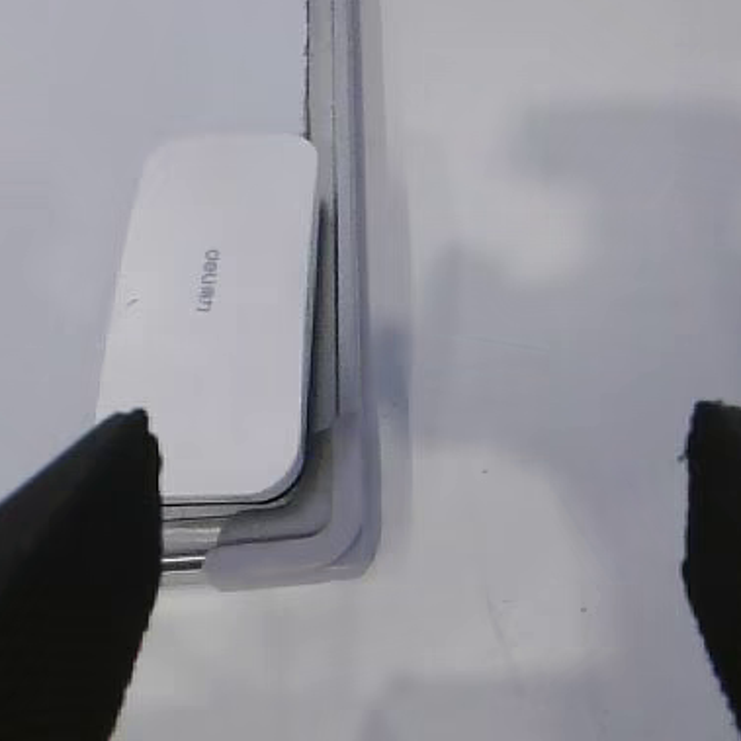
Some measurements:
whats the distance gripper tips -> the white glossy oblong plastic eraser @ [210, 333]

18.8 cm

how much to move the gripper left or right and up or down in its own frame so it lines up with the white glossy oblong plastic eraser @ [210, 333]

left: 6.2 cm, down: 6.8 cm

